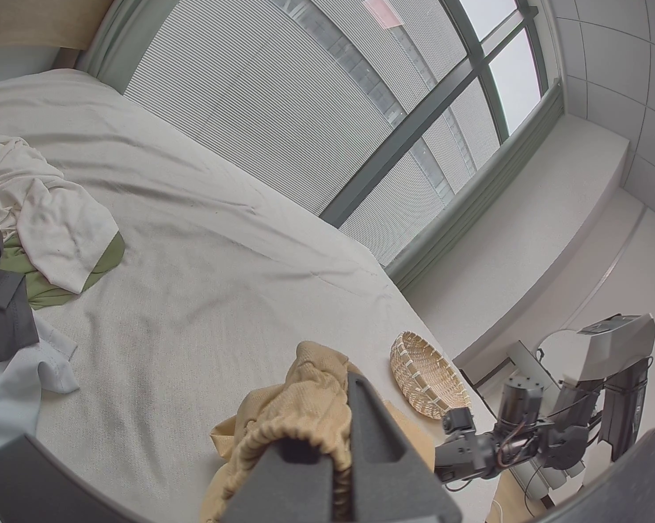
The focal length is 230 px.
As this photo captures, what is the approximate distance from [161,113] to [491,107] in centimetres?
209.6

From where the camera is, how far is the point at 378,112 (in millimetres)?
1193

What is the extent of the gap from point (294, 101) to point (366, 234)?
0.967 m

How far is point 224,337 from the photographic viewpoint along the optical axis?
0.304m

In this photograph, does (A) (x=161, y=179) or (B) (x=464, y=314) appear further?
(B) (x=464, y=314)

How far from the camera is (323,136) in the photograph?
3.867 feet

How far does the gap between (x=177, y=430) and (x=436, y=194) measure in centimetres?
184.2

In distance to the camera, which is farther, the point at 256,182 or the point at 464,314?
the point at 464,314

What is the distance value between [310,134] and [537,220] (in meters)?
1.869

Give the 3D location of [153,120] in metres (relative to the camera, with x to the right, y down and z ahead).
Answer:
(-0.670, -0.532, 0.654)

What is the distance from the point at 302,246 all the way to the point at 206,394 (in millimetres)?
596

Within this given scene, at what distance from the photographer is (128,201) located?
1.079 feet

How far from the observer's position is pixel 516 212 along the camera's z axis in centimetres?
156.6

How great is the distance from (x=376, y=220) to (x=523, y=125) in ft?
5.176

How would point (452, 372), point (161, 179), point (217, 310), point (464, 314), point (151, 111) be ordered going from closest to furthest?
point (217, 310)
point (161, 179)
point (452, 372)
point (151, 111)
point (464, 314)

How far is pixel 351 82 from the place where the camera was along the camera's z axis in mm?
1028

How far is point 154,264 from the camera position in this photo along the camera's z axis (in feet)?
0.982

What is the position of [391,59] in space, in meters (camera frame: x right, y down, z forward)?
(0.358, -1.146, 0.993)

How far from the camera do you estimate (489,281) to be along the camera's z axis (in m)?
1.599

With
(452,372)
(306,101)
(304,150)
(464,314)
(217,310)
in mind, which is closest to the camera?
(217,310)

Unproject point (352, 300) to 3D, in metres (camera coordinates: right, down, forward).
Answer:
(0.081, 0.126, 0.724)

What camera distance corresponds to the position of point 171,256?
33.6 centimetres

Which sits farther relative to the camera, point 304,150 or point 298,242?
point 304,150
